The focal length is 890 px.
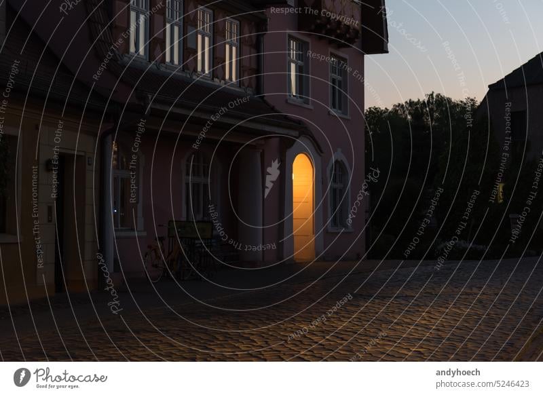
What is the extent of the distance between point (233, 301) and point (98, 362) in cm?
656

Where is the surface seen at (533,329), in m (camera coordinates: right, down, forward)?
(3.26, 1.65, 11.11)

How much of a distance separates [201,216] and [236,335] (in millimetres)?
11206

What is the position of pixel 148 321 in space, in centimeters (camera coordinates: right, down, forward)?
(-164, 165, 1185)

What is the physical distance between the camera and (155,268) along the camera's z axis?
19.1m

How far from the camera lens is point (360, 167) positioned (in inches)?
1158

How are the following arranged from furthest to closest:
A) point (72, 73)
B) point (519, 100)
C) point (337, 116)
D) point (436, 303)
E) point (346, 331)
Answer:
point (519, 100)
point (337, 116)
point (72, 73)
point (436, 303)
point (346, 331)

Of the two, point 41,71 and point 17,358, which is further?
point 41,71

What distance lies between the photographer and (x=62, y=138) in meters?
15.5

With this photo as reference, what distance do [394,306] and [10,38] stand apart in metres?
8.12

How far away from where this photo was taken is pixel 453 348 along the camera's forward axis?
944cm

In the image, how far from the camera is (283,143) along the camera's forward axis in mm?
23609

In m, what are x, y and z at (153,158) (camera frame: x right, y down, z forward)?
(-2.55, -0.85, 19.33)

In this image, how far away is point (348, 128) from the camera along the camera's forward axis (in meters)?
28.4

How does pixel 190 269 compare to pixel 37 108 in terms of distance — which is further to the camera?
pixel 190 269

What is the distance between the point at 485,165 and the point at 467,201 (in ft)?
9.09

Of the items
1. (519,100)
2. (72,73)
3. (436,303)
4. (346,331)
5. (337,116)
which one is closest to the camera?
(346,331)

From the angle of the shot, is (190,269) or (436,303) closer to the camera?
(436,303)

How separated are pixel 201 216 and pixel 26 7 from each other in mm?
6988

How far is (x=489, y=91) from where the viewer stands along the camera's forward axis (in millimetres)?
46688

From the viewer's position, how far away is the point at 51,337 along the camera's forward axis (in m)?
10.3

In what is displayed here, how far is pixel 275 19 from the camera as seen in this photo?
24156 millimetres

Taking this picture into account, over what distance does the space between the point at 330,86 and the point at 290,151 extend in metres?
3.98
